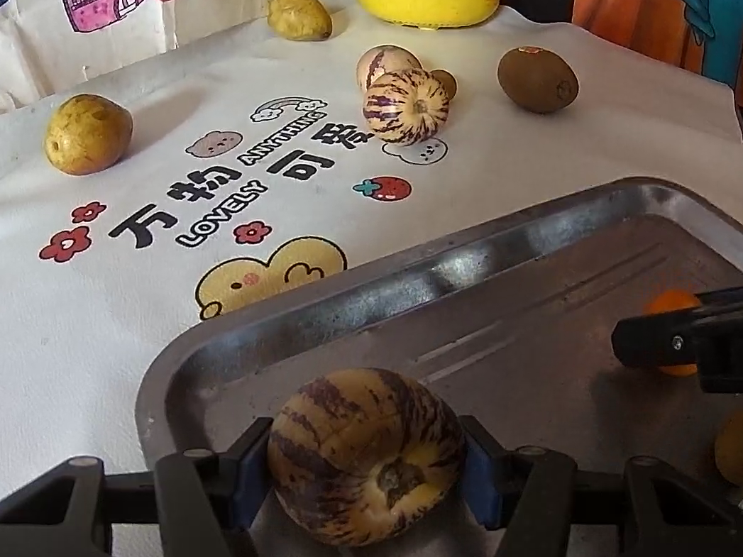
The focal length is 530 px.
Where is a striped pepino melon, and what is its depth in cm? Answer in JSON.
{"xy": [365, 474], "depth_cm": 11.9}
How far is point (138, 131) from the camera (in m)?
0.358
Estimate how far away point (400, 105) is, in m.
0.297
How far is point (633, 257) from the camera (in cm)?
24.3
